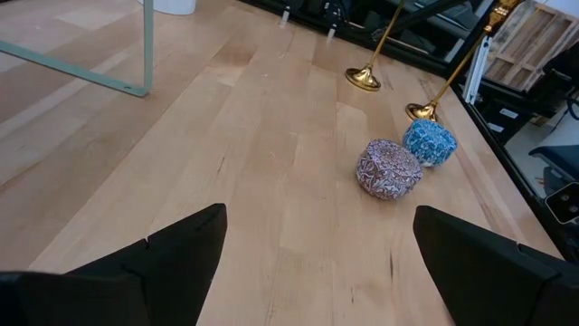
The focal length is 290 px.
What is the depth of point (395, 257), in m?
0.260
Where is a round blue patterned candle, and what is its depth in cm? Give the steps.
Pixel: (429, 140)
Edge pixels: (411, 124), (446, 159)
Apparent size = √((446 − 411)² + (159 − 124)²) = 49 px
True size ≈ 6.3 cm
Depth = focal length × true size ÷ apparent size = 290 × 6.3 ÷ 49 = 37.3 cm
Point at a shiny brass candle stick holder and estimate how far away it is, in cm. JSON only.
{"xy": [360, 77], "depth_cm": 51.8}
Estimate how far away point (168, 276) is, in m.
0.069
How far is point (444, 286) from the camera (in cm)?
8.8
